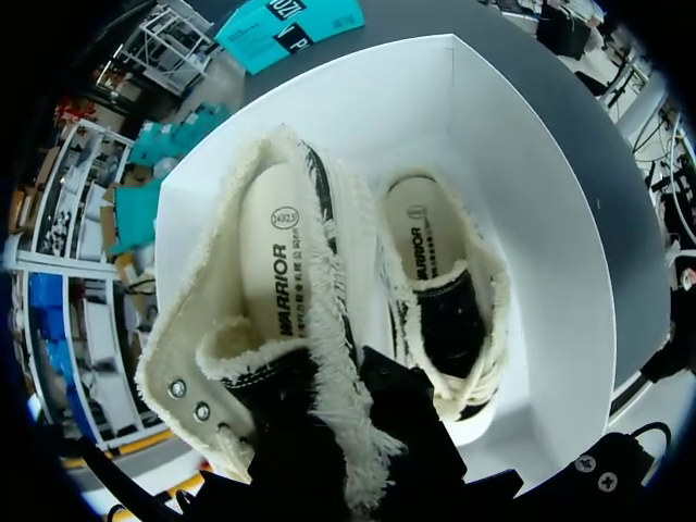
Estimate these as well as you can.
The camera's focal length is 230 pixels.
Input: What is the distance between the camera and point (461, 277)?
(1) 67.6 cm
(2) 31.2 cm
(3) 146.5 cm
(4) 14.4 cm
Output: (4)
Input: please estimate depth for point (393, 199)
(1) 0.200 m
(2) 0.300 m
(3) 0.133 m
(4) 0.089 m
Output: (1)
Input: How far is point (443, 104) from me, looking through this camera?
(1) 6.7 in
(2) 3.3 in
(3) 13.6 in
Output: (1)
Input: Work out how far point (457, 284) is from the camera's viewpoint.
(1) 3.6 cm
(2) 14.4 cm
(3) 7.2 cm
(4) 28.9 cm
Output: (2)
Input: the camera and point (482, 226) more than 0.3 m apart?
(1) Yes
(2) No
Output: (2)
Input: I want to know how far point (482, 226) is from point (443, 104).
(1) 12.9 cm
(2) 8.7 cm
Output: (1)
